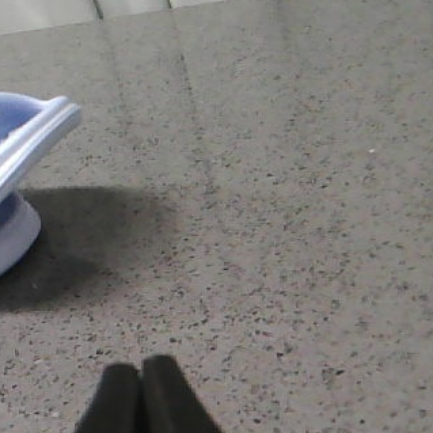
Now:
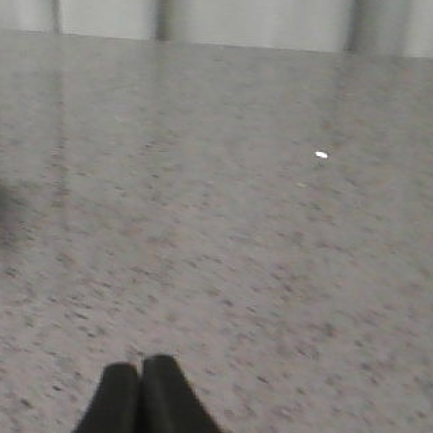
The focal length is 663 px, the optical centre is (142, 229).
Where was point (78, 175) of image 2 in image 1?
[225, 168]
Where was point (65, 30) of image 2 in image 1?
[177, 3]
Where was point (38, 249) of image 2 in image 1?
[203, 260]
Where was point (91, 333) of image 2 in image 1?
[279, 352]
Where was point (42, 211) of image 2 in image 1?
[197, 215]
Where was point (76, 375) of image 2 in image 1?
[274, 403]
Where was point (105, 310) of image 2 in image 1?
[287, 321]
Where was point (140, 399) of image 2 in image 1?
on the gripper
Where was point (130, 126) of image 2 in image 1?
[268, 100]
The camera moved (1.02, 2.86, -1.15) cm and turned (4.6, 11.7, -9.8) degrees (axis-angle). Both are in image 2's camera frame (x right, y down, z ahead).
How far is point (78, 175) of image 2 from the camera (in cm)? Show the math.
In image 1: (225, 168)
Lens distortion: small
With the camera's turn undone = (225, 168) rotated by (-4.6, -11.7, 9.8) degrees = (94, 225)
Disparity in y = 225 - 175 = 50 px
Pixels from centre = 225 - 229 = -4 px
Depth = (focal length · move down - pixels from centre · move ahead) / disparity = (663 · 2.86 - (-4) · (-1.15)) / 50 = (1896.18 - 4.6) / 50 = 1891.58 / 50 = 37.8 cm
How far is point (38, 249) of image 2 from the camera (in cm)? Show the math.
In image 1: (203, 260)
Lens distortion: small
With the camera's turn undone = (203, 260) rotated by (-4.6, -11.7, 9.8) degrees = (57, 312)
Disparity in y = 312 - 249 = 63 px
Pixels from centre = 312 - 229 = 83 px
Depth = (focal length · move down - pixels from centre · move ahead) / disparity = (663 · 2.86 - 83 · (-1.15)) / 63 = (1896.18 - (-95.45)) / 63 = 1991.63 / 63 = 31.6 cm
